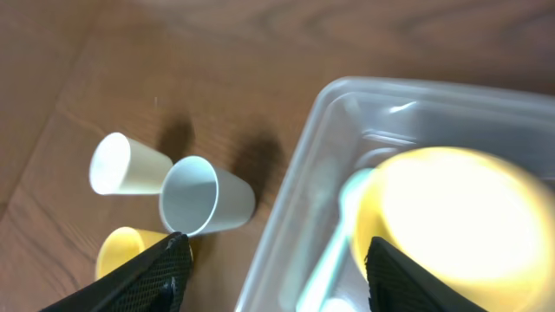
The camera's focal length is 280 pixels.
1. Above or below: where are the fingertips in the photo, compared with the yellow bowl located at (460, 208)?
In the photo, the fingertips are below the yellow bowl located at (460, 208).
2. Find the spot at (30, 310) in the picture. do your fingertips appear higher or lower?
The fingertips are higher in the picture.
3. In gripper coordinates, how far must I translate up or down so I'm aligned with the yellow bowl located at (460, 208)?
The gripper should go 0.045 m down.
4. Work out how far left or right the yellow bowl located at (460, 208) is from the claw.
Should be 0.131 m to the right.
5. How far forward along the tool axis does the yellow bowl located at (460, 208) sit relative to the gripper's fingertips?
0.093 m.
